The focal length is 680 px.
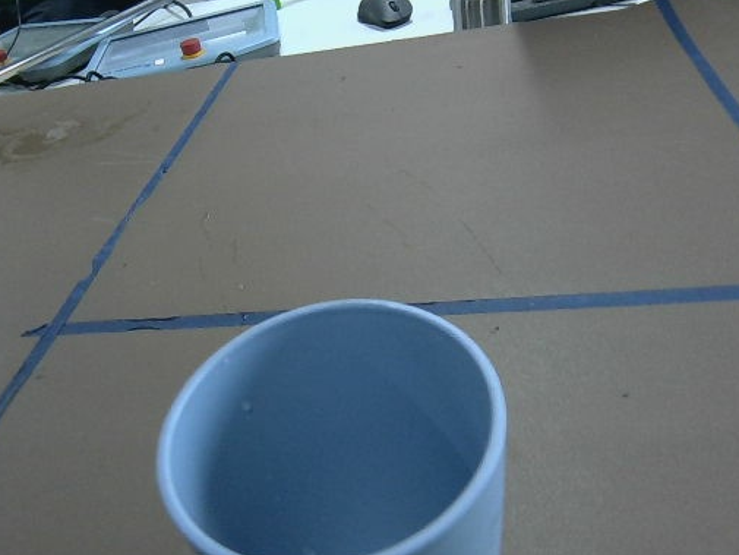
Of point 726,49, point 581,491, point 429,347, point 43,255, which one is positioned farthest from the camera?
point 726,49

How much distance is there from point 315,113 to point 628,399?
36.1cm

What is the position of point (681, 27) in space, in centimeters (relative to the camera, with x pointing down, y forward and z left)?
(-20.4, 56.6, -25.3)

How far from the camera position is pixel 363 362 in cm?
18.6

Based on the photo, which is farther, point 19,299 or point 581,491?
point 19,299

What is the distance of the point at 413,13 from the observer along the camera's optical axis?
3.414 ft

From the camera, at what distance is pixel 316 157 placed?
0.486 m

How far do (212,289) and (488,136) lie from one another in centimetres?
21.8

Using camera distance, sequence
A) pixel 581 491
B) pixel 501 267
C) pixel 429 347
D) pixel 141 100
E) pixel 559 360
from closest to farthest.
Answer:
pixel 429 347
pixel 581 491
pixel 559 360
pixel 501 267
pixel 141 100

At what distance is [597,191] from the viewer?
0.395 m

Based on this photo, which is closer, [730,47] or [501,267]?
[501,267]

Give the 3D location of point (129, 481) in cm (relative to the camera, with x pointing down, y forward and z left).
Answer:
(8.5, 27.6, 10.0)

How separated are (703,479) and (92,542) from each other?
22.5cm

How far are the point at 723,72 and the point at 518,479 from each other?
0.377 meters

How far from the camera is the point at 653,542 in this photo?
0.224 meters

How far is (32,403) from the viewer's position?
0.323m

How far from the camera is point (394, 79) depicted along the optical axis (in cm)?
57.7

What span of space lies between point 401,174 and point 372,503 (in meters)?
0.272

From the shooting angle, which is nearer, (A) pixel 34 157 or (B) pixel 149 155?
(B) pixel 149 155

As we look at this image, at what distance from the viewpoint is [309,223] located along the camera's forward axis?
0.417 metres

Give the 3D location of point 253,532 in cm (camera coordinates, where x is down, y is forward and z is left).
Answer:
(7.2, 18.9, 3.3)

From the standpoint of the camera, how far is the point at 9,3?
157.6 cm

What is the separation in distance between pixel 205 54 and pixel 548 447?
32.97 inches
